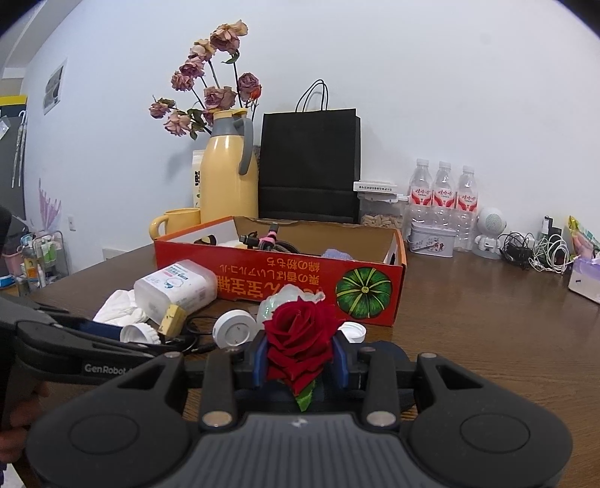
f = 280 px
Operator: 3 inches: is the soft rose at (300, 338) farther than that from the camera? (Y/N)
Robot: Y
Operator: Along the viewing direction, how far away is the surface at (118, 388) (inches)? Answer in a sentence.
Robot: Its depth is about 2.4 inches.
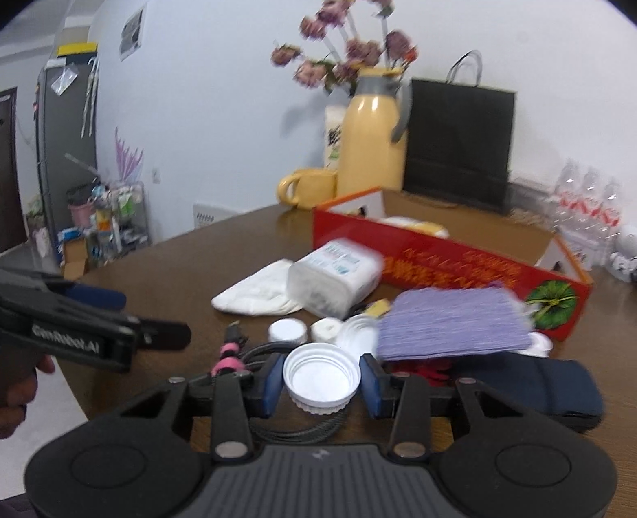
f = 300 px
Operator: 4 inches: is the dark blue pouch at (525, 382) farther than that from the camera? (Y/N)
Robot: Y
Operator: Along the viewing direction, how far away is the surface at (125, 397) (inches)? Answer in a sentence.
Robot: Its depth is about 6.6 inches.
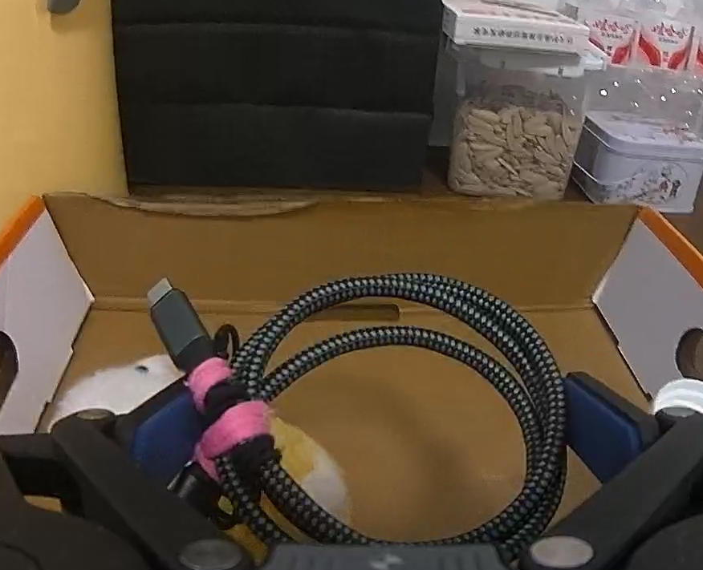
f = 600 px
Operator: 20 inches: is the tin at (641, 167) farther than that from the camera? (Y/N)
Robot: N
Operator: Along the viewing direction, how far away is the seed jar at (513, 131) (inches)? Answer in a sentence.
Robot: Its depth is about 16.9 inches.
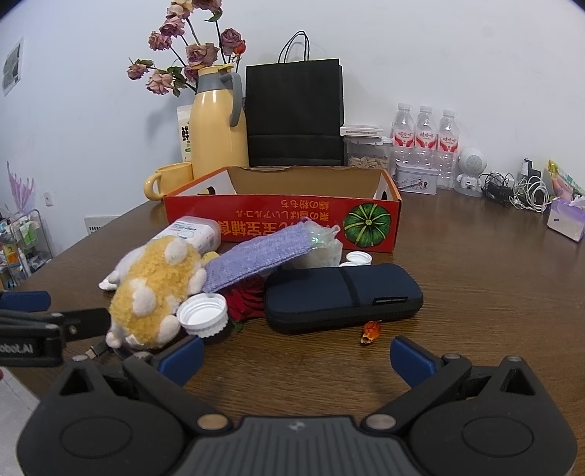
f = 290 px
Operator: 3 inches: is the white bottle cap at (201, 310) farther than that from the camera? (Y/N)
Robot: Y
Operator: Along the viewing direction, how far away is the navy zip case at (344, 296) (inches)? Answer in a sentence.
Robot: Its depth is about 8.9 inches.
